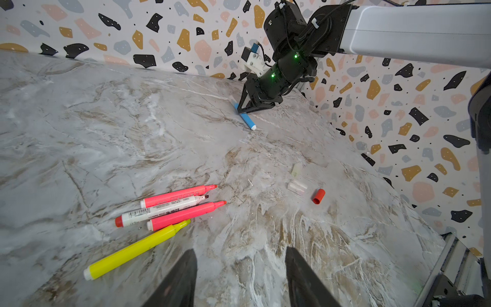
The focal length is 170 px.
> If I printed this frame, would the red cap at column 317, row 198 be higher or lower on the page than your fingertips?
higher
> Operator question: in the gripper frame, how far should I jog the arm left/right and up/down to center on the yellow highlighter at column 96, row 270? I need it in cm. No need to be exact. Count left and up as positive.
[16, -10]
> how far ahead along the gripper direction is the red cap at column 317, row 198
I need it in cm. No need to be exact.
25
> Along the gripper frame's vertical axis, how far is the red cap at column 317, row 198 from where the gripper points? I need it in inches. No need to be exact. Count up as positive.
-6
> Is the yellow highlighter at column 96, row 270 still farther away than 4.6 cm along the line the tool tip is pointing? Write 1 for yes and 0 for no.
1
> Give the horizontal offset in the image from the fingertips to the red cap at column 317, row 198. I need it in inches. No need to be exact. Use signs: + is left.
-7
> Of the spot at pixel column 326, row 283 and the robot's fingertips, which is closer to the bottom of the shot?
the spot at pixel column 326, row 283
